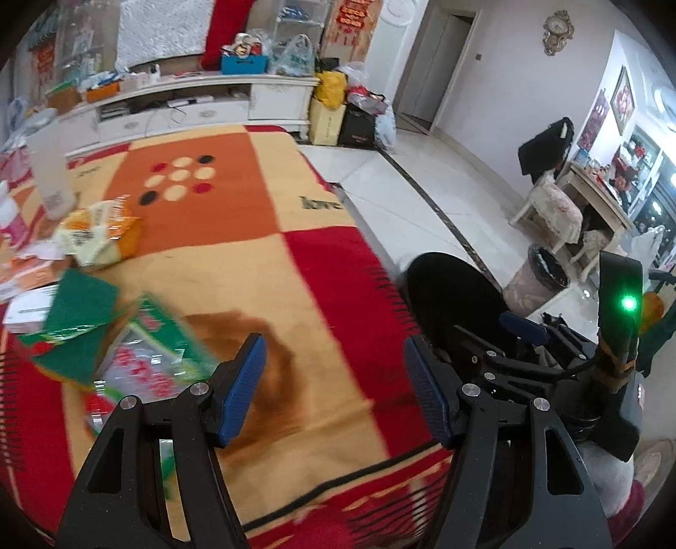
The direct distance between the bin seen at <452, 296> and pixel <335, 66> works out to 194.9 centimetres.
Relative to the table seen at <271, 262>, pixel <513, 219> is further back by 144.0 centimetres.
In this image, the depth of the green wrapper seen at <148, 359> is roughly 14.1 centimetres.
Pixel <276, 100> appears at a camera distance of 137.8 centimetres.
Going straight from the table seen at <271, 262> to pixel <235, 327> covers 8.0 centimetres.
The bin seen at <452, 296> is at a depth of 38.6 centimetres.
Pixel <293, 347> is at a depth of 20.4 centimetres.
